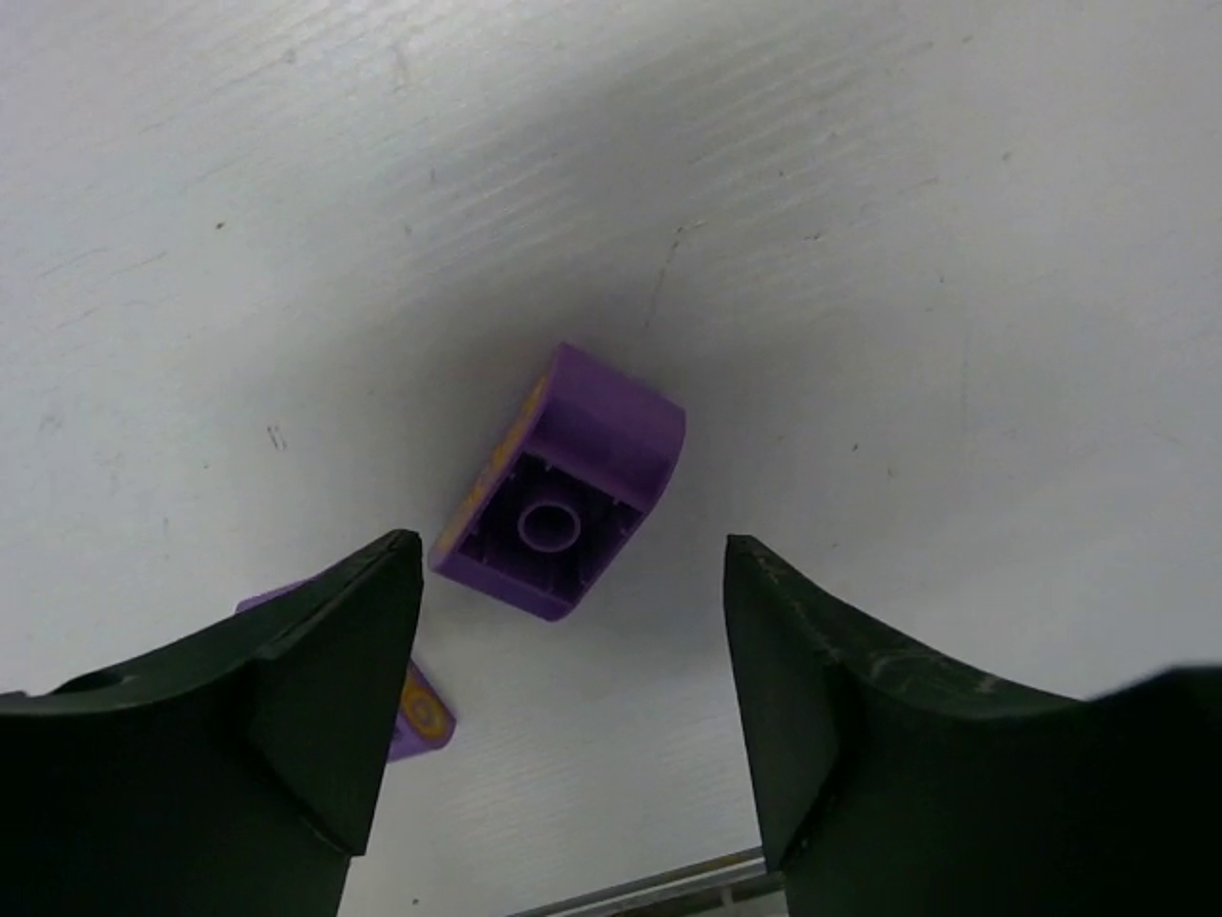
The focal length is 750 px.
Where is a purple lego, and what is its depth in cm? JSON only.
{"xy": [579, 469], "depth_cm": 14.9}
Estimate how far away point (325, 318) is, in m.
0.154
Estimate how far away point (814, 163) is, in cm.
14.2
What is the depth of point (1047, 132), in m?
0.140
